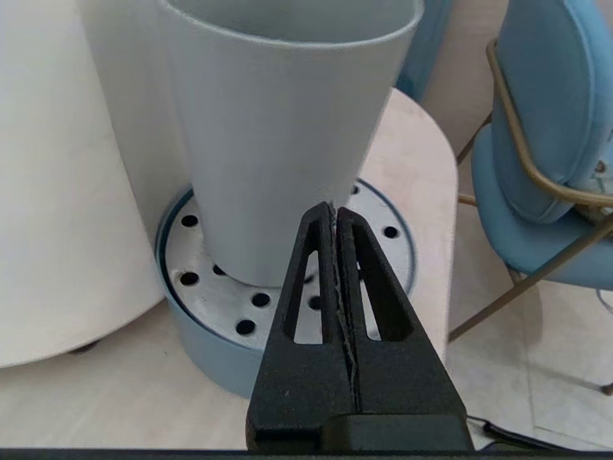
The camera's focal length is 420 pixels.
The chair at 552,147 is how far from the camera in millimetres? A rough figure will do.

613

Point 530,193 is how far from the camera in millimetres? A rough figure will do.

699

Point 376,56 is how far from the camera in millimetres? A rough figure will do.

104

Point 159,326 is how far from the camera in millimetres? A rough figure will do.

216

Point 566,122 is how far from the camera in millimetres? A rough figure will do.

575

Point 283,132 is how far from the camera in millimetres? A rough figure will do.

113

